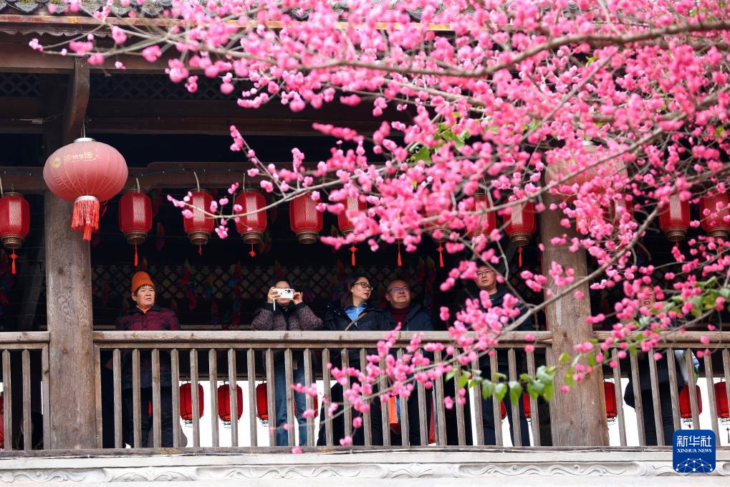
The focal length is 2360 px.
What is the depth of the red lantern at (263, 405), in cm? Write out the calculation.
Edge pixels: (261, 382), (263, 424)
Actual size ~ 34.5 cm
Size in pixels = sqrt((263 - 261)**2 + (424 - 382)**2) = 42 px
Distance = focal length * actual size / size in pixels = 2360 * 34.5 / 42 = 1938.6 cm
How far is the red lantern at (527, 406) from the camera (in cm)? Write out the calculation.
Edge pixels: (525, 392), (528, 419)
Actual size ~ 20.6 cm
Size in pixels = sqrt((528 - 525)**2 + (419 - 392)**2) = 27 px
Distance = focal length * actual size / size in pixels = 2360 * 20.6 / 27 = 1800.6 cm
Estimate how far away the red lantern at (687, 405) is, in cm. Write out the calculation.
Edge pixels: (686, 384), (690, 421)
Actual size ~ 29.1 cm
Size in pixels = sqrt((690 - 686)**2 + (421 - 384)**2) = 37 px
Distance = focal length * actual size / size in pixels = 2360 * 29.1 / 37 = 1856.1 cm
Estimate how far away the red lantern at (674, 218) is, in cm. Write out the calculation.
Edge pixels: (674, 195), (674, 241)
Actual size ~ 31.7 cm
Size in pixels = 241 - 195 = 46 px
Distance = focal length * actual size / size in pixels = 2360 * 31.7 / 46 = 1626.3 cm
